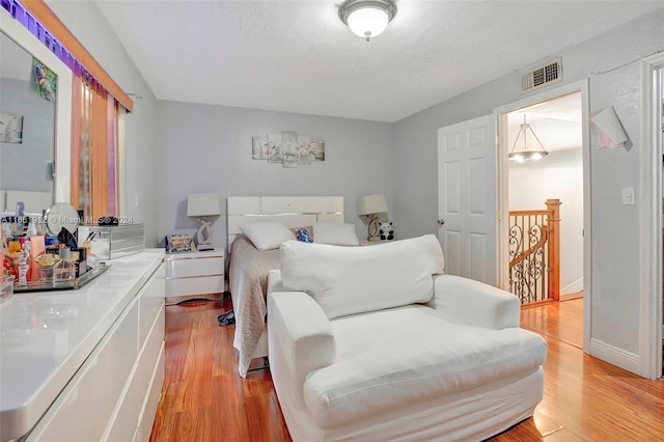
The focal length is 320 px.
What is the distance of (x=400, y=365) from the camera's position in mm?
1286

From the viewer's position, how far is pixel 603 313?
2.36 m

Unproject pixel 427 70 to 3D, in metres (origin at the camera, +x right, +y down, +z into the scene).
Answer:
(0.91, -1.43, 3.01)

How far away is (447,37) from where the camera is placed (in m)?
2.41

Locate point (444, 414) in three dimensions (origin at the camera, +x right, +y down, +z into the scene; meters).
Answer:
(0.48, 0.83, 1.36)

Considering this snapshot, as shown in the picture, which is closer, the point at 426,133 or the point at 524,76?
the point at 524,76

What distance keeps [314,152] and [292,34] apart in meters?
2.23

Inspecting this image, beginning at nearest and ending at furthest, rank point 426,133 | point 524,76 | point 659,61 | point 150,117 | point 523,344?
point 523,344
point 659,61
point 524,76
point 150,117
point 426,133

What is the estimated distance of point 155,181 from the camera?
3711 mm

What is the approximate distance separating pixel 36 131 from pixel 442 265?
2.28 metres

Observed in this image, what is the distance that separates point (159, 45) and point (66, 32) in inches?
38.8

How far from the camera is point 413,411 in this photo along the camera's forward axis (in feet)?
4.28

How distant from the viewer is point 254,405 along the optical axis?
5.96 ft

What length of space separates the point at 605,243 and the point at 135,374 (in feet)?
9.87

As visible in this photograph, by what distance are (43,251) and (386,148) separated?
447 cm

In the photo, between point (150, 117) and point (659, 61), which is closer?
point (659, 61)

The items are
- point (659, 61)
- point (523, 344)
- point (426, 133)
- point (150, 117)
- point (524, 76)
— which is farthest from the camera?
point (426, 133)

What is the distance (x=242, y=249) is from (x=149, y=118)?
1.76 m

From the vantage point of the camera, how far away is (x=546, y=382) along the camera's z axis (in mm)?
2039

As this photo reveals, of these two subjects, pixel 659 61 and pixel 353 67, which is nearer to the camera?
pixel 659 61

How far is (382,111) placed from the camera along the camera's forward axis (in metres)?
4.40

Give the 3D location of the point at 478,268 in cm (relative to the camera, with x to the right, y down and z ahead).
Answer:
(155, 50, 335)

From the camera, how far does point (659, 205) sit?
2.07 meters
